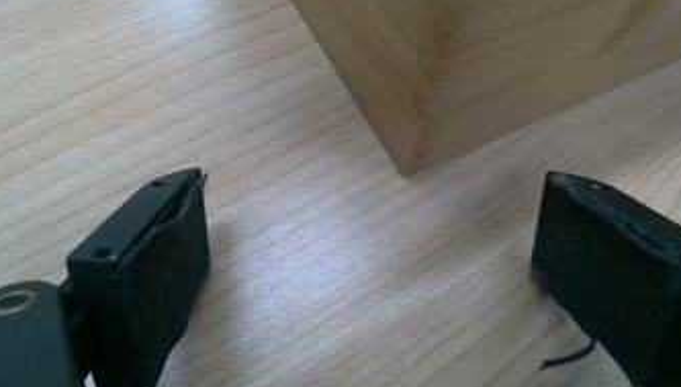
From where the picture was taken, point (352, 191) is about 11.4 cm away.
In this image, the depth of point (569, 3) is roughly 8.0 cm.
Of point (606, 209) and point (201, 72), nearest the camera position is point (606, 209).
